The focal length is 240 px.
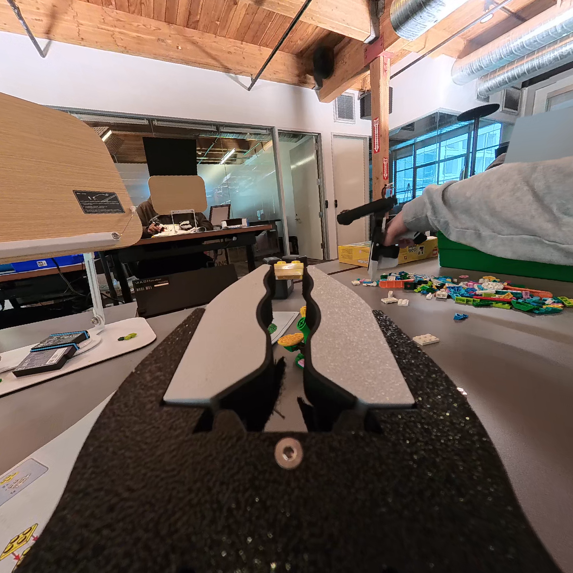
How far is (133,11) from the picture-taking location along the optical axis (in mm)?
2811

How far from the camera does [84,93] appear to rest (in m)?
2.825

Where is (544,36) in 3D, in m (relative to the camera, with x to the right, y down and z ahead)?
(3.316, -3.209, 3.090)

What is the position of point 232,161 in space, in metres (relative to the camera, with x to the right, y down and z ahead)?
(-0.885, -2.038, 3.904)

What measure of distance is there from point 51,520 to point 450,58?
6045mm

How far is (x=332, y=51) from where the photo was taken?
12.319 feet

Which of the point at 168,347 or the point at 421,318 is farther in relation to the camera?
the point at 421,318

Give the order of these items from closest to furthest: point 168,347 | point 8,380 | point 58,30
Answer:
point 168,347
point 8,380
point 58,30

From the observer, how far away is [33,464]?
18.3 cm

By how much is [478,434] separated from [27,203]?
50.2cm

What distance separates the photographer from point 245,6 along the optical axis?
2.899 meters

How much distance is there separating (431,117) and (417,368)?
19.254ft

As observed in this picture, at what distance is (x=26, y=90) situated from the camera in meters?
2.604

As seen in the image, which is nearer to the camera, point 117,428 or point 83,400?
point 117,428

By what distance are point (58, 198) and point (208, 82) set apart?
419.5 cm

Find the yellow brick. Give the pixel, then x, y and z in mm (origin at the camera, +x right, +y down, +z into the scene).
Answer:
[288,269], at (1, -9, 132)

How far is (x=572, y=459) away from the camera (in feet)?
0.488

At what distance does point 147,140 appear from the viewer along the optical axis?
1329 millimetres
